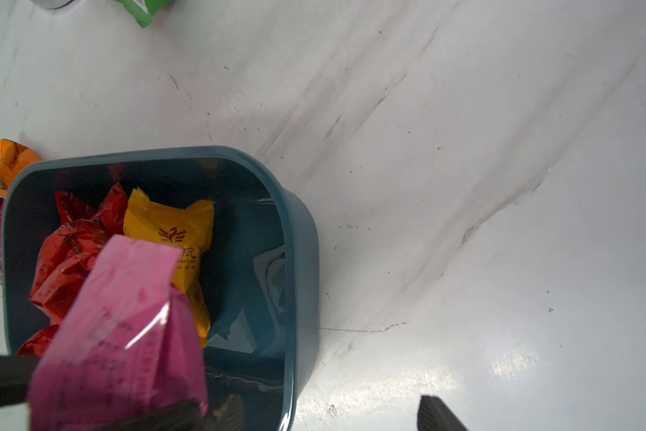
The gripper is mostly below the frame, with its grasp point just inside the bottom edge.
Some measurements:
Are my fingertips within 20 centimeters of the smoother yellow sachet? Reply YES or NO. YES
